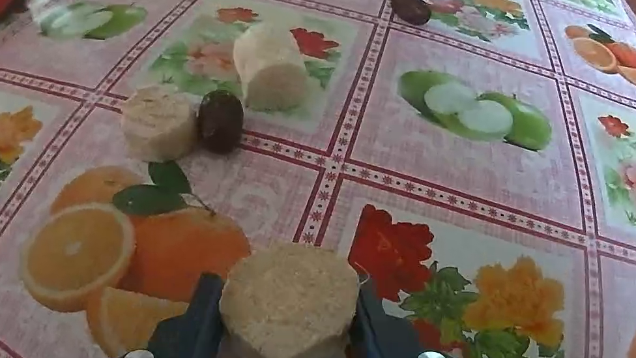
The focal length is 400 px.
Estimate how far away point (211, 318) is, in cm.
9.6
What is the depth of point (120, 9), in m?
0.23
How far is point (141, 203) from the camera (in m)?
0.15
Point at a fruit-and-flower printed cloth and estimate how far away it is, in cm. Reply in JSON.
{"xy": [505, 160], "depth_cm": 16.1}
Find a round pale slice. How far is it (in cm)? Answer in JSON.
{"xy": [289, 298], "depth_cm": 10.0}
